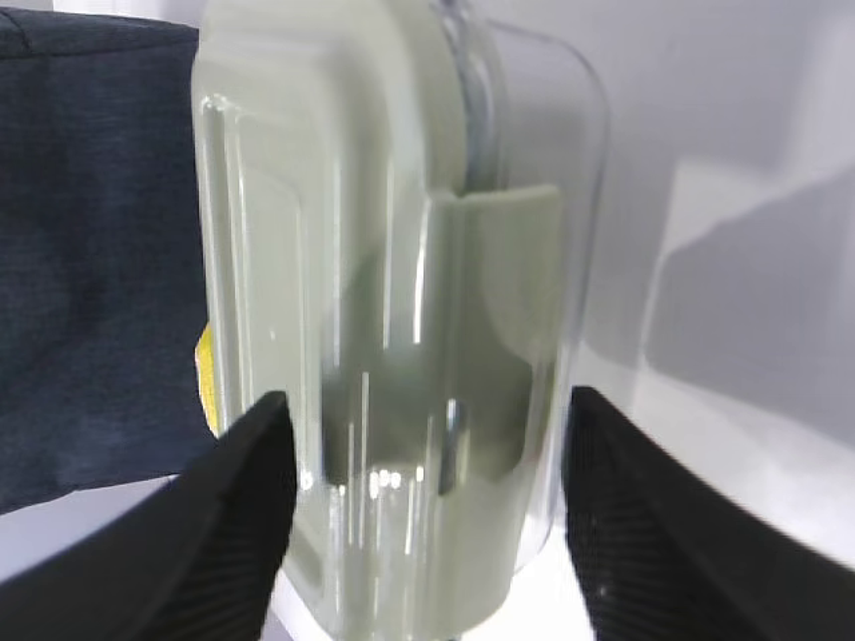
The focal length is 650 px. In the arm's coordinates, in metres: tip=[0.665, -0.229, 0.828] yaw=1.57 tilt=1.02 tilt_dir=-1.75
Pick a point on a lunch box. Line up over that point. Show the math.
Lunch box: at (389, 335)
Spot straight below the gripper: (424, 433)
Gap right in the image ≈ 0.008 m (measured parallel to the ground, though from here the point appears left of the landing spot)
Gap up in the image ≈ 0.024 m
Image right, in the arm's axes = (cos(yaw), sin(yaw)) = (cos(1.57), sin(1.57)) = (0.001, 1.000)
Image up, in the arm's axes = (-sin(yaw), cos(yaw)) = (-1.000, 0.001)
Move = gap right × image right + gap up × image up = 0.008 × (0.001, 1.000) + 0.024 × (-1.000, 0.001) = (-0.024, 0.008) m
Goal = tip + move = (0.665, -0.229) + (-0.024, 0.008) = (0.641, -0.221) m
Distance to move = √((-0.024)² + 0.008²) = 0.025 m
Lined up already (within 0.02 m)? 0.025 ≥ 0.02, so no
